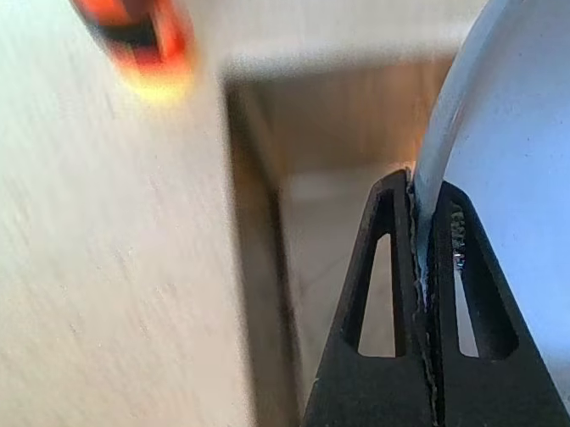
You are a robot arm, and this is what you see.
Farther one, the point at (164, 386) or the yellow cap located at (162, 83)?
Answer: The yellow cap located at (162, 83).
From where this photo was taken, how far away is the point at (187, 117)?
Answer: 38.1 centimeters.
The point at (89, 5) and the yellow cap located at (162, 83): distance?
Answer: 7.1 centimeters.
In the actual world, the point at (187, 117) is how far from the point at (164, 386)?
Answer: 17.3 centimeters.
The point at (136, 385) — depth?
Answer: 32.4 centimeters.
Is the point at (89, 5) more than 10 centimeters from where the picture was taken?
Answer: Yes.
